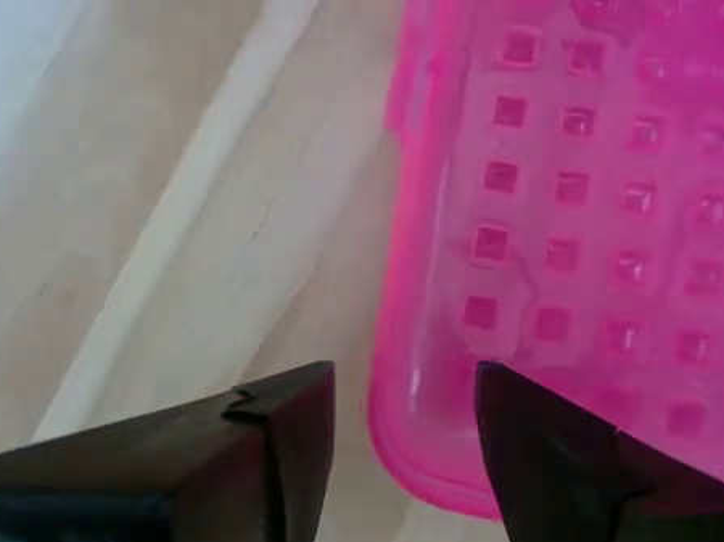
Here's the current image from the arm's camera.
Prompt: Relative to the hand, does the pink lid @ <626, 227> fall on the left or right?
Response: right

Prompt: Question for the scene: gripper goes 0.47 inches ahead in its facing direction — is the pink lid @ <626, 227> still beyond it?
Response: yep

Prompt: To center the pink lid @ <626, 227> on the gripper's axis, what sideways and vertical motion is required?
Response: 2.4 inches to the right, 1.1 inches up

